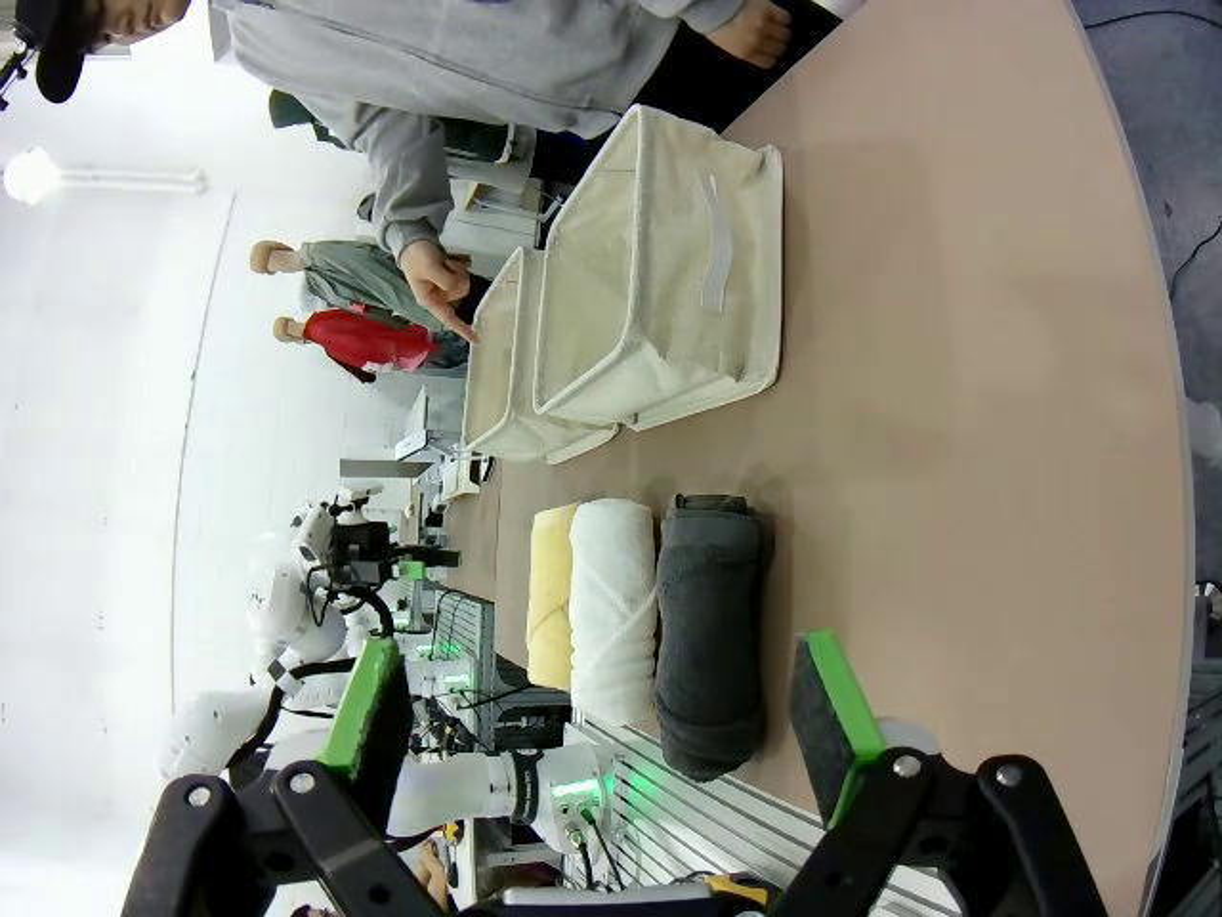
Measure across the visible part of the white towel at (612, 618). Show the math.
Actual size ≈ 21.3 cm
Endpoints: (612, 499), (612, 723)
Size in pixels = 723 - 499 = 224 px
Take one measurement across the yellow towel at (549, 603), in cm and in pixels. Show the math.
Actual size ≈ 21.4 cm
Endpoints: (546, 685), (554, 508)
Size in pixels = √((554 - 546)² + (685 - 508)²) = 177 px
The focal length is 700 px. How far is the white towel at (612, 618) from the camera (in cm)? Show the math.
Distance from the camera = focal length · actual size / size in pixels = 700 · 21.3 / 224 = 66.6 cm
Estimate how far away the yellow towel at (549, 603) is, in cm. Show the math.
Distance from the camera = focal length · actual size / size in pixels = 700 · 21.4 / 177 = 84.6 cm
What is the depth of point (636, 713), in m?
0.629
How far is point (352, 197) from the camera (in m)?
5.608
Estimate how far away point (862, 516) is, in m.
0.426
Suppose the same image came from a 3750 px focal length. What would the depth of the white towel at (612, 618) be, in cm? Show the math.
Distance from the camera = focal length · actual size / size in pixels = 3750 · 21.3 / 224 = 356.6 cm
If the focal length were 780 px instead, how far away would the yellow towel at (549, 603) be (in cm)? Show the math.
Distance from the camera = focal length · actual size / size in pixels = 780 · 21.4 / 177 = 94.3 cm
